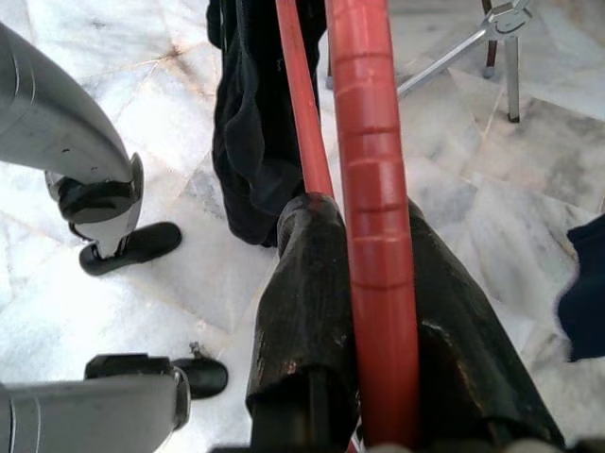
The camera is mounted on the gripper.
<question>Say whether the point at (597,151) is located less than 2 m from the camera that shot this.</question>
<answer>yep</answer>
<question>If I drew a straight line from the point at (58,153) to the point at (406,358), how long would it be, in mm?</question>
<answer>Around 371 mm, point to point.</answer>
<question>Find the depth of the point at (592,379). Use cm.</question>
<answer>That's 77.8 cm.</answer>
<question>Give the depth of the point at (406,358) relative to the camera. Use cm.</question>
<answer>Estimated at 5.6 cm.</answer>
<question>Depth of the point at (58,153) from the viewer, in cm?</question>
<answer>33.3 cm, roughly.</answer>
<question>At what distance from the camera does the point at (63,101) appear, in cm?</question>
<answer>Approximately 30.9 cm.</answer>
